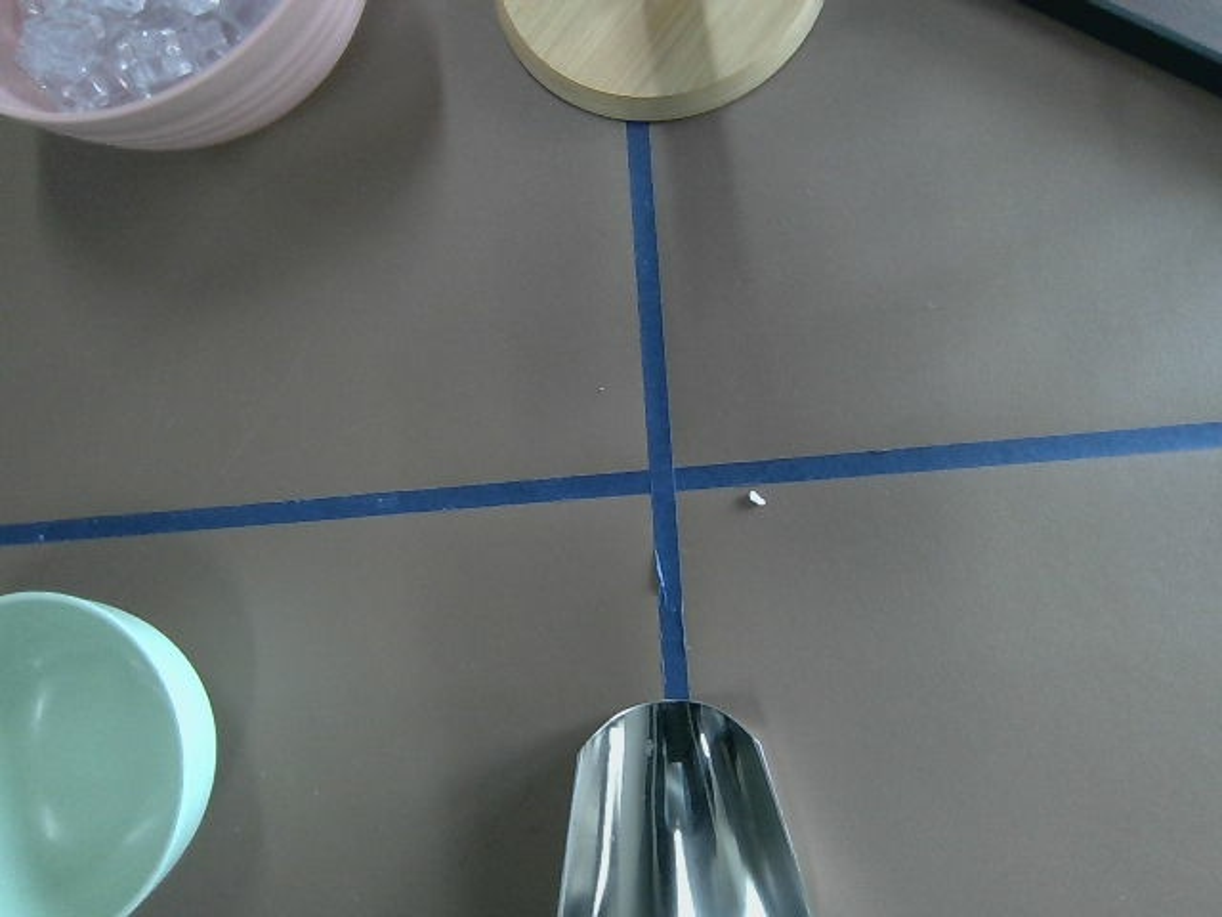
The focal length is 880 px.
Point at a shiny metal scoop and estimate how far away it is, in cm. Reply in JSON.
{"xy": [676, 830], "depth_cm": 33.1}
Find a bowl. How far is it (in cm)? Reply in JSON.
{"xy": [107, 730], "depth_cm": 38.5}
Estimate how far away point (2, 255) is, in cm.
42.1
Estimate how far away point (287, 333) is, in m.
0.398
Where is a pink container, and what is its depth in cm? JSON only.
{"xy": [281, 62], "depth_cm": 34.6}
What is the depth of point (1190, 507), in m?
0.339
